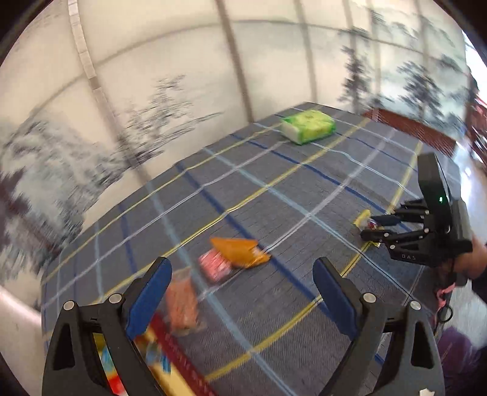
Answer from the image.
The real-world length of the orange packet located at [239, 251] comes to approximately 0.076 m.
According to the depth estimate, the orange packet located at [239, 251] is 0.245 m from the camera.
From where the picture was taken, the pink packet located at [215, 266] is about 0.250 m away.
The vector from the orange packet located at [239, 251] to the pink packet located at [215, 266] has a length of 0.042 m.
